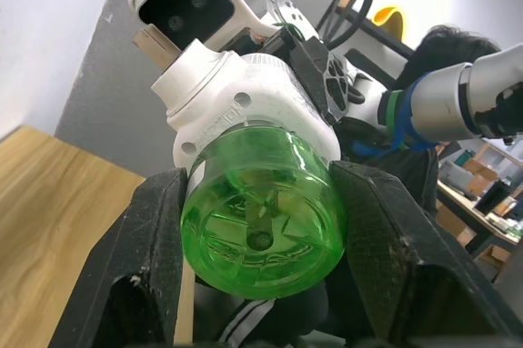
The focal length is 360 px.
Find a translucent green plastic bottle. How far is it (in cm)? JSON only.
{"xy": [263, 218], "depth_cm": 9.5}
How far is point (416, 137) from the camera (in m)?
0.328
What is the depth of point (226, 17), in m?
0.193
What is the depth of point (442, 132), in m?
0.308
